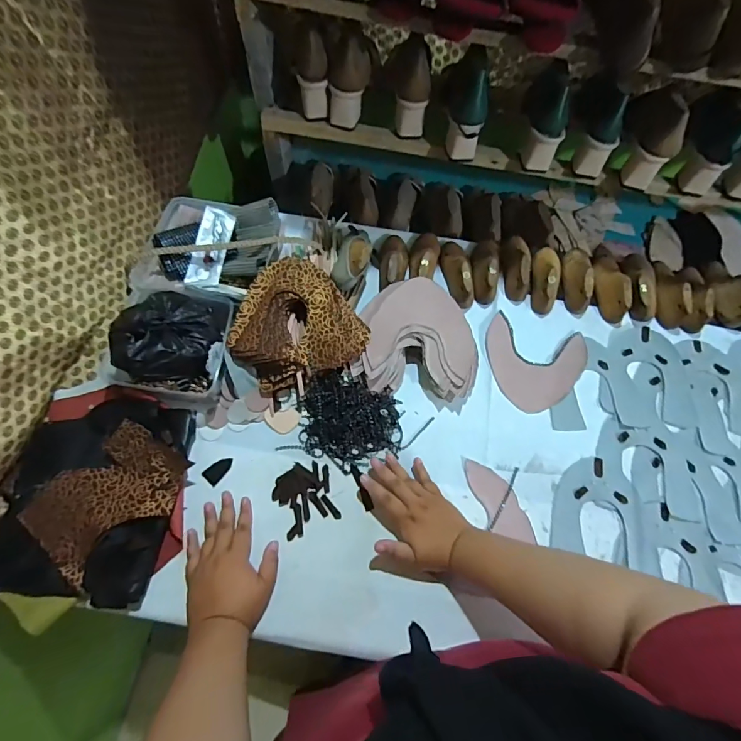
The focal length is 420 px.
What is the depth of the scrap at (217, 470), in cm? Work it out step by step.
Edges: (232, 458), (208, 483)
True size ~ 4.9 cm
Size in the image = sqrt((232 - 208)**2 + (483 - 458)**2) = 35 px
Distance = focal length * true size / size in the image = 420 * 4.9 / 35 = 58.8 cm
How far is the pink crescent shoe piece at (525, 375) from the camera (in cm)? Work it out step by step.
Edges: (487, 357), (587, 357)
True size ~ 16.6 cm
Size in the image = 587 - 487 = 100 px
Distance = focal length * true size / size in the image = 420 * 16.6 / 100 = 69.7 cm
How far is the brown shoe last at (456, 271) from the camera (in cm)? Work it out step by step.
Edges: (446, 242), (470, 306)
True size ~ 12.2 cm
Size in the image = sqrt((470 - 446)**2 + (306 - 242)**2) = 68 px
Distance = focal length * true size / size in the image = 420 * 12.2 / 68 = 75.4 cm
